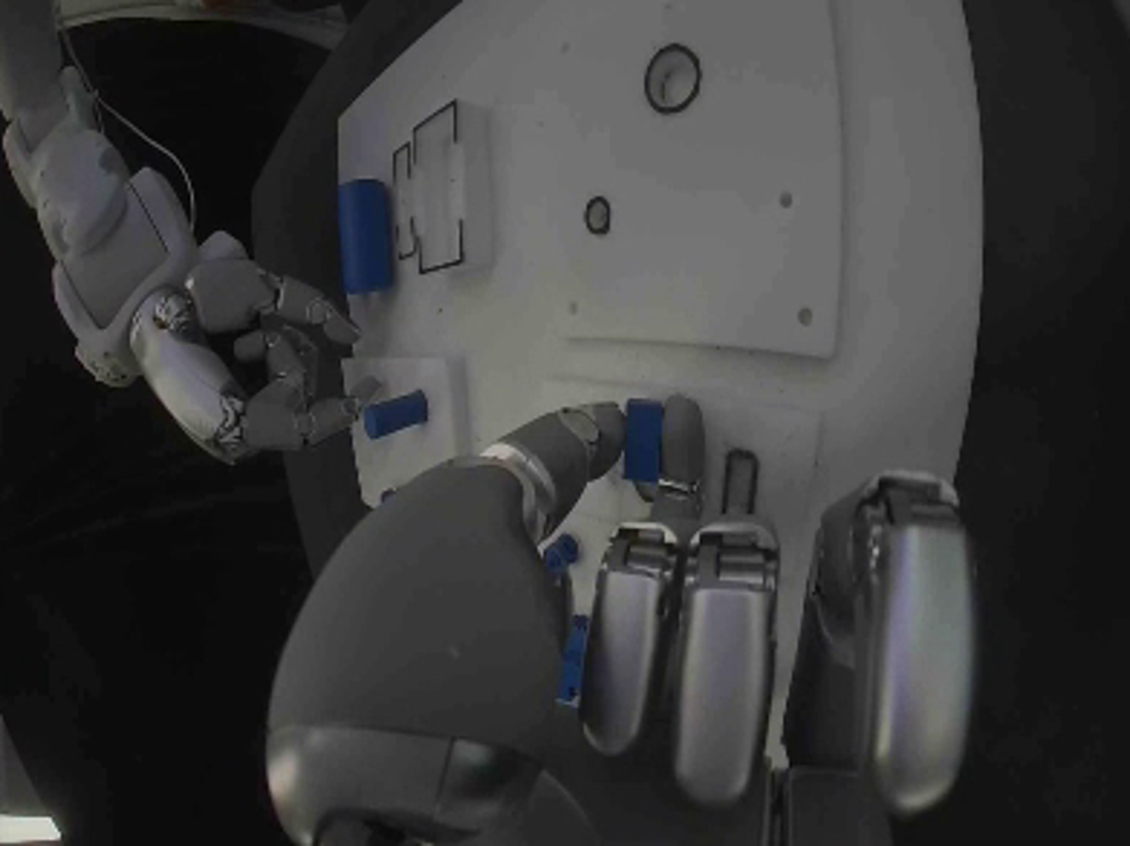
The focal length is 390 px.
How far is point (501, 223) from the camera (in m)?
0.180
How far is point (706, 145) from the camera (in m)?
0.111
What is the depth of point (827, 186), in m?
0.092
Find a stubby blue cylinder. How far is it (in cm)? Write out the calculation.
Location: (362, 206)
Edges: (365, 180), (365, 293)
Size in pixels = 293 - 180 = 113 px
Physical size: about 6.0 cm
Distance from the camera = focal length * physical size / size in pixels = 390 * 6.0 / 113 = 20.7 cm
